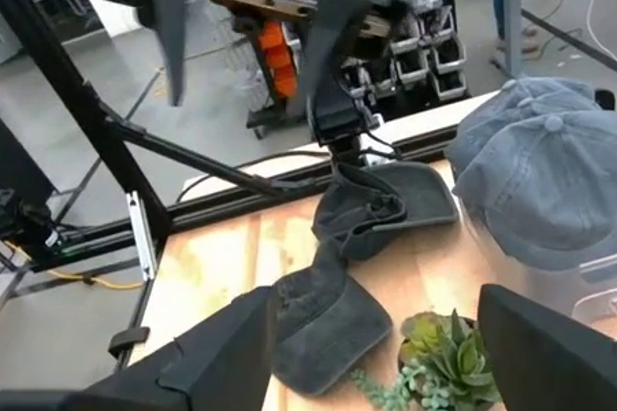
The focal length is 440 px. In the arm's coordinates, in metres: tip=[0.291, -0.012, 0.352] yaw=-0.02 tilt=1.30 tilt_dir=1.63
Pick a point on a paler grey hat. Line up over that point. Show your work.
Paler grey hat: pixel (549, 158)
Where the gripper would land: below the picture
Gap right in the picture ≈ 0.165 m
Gap up in the picture ≈ 0.322 m
Picture right, in the arm's axes = (cos(yaw), sin(yaw)) = (cos(-0.02), sin(-0.02)) = (1.000, -0.020)
Picture up, in the arm's axes = (-sin(yaw), cos(yaw)) = (0.020, 1.000)
Move = gap right · picture right + gap up · picture up = 0.165 · (1.000, -0.020) + 0.322 · (0.020, 1.000) = (0.171, 0.319) m
Goal = tip + move = (0.291, -0.012) + (0.171, 0.319) = (0.462, 0.307) m
Length of the move = √(0.171² + 0.319²) = 0.362 m
Lined up already (within 0.02 m)? 0.362 ≥ 0.02, so no
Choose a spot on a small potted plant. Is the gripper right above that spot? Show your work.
Small potted plant: pixel (439, 369)
Where the gripper would land: below the picture
Gap right in the picture ≈ 0.010 m
Gap up in the picture ≈ 0.158 m
Picture right, in the arm's axes = (cos(yaw), sin(yaw)) = (cos(-0.02), sin(-0.02)) = (1.000, -0.020)
Picture up, in the arm's axes = (-sin(yaw), cos(yaw)) = (0.020, 1.000)
Move = gap right · picture right + gap up · picture up = 0.010 · (1.000, -0.020) + 0.158 · (0.020, 1.000) = (0.013, 0.158) m
Goal = tip + move = (0.291, -0.012) + (0.013, 0.158) = (0.304, 0.146) m
Length of the move = √(0.013² + 0.158²) = 0.159 m
Lined up (within 0.02 m)? 0.159 ≥ 0.02, so no
